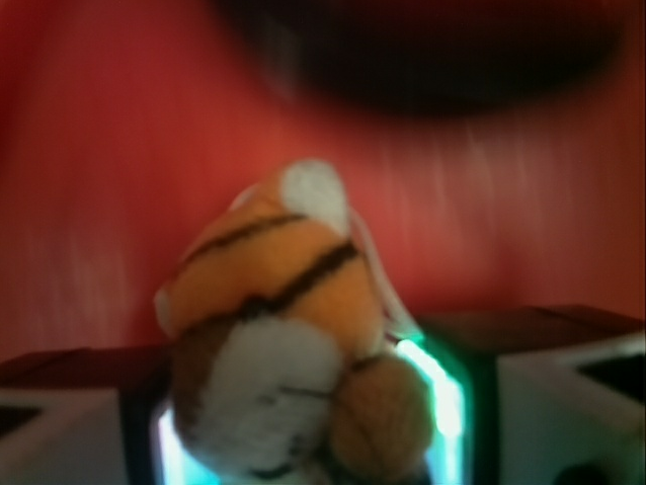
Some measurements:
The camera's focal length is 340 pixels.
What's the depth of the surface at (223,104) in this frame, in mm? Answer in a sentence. The surface at (223,104) sits 78 millimetres from the camera.
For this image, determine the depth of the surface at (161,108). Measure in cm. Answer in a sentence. Measured from the camera, the surface at (161,108) is 7.7 centimetres away.
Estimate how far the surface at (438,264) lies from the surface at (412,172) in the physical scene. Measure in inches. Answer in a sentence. The surface at (412,172) and the surface at (438,264) sit about 0.9 inches from each other.
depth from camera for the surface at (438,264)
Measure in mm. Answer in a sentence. Looking through the camera, the surface at (438,264) is about 83 millimetres away.
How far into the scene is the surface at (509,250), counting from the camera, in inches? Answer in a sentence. The surface at (509,250) sits 3.3 inches from the camera.
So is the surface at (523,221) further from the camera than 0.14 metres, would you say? no
